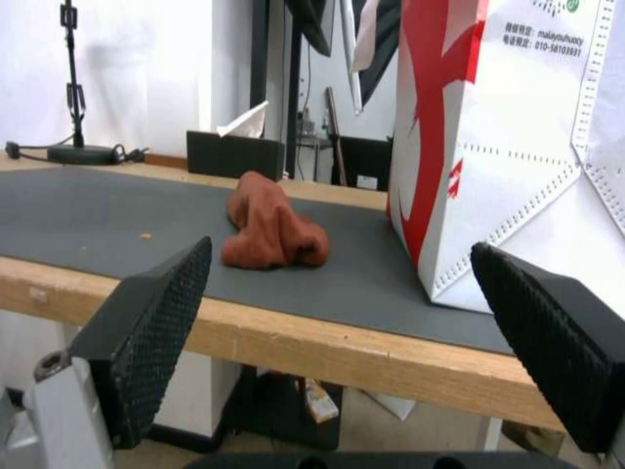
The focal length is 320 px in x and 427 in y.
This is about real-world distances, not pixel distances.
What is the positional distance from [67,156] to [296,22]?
0.925m

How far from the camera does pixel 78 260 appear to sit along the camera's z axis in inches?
11.02

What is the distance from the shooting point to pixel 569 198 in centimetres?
24.5

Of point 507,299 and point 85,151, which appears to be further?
point 85,151

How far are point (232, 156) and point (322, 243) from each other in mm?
549

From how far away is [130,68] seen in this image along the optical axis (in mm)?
910

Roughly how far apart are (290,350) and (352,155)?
2683mm

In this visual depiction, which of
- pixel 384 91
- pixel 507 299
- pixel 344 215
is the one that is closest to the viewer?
pixel 507 299

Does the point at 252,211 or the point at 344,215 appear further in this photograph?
the point at 344,215

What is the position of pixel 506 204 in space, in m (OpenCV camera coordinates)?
(0.151, -0.019, 0.247)

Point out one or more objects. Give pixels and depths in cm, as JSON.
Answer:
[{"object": "towel", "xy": [271, 228], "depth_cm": 30.9}, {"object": "black tissue box", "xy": [234, 153], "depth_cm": 79.0}]

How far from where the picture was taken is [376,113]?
9.166 ft

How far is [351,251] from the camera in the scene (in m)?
0.369

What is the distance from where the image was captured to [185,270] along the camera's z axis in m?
0.101

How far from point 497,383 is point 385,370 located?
0.068 meters

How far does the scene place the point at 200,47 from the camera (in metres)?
0.862

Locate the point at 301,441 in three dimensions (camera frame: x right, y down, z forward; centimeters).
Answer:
(-4.0, 54.0, 110.7)

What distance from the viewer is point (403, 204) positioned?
0.362 meters
